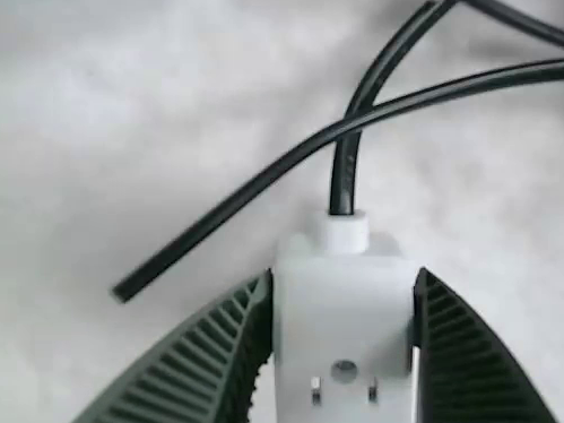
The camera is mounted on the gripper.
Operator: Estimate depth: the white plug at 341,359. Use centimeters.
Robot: 11.0 cm, roughly.
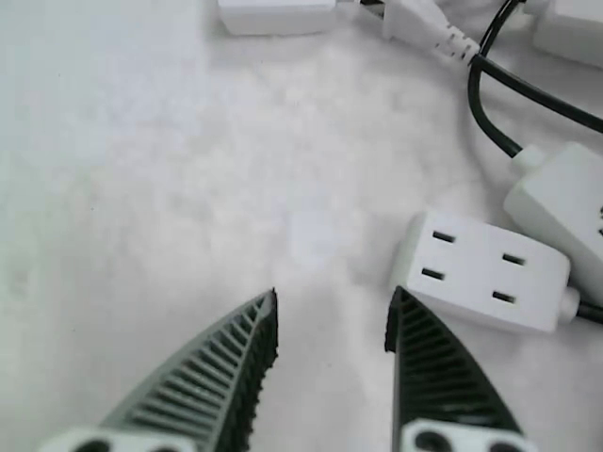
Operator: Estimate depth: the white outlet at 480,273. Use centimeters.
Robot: 12.9 cm, roughly.
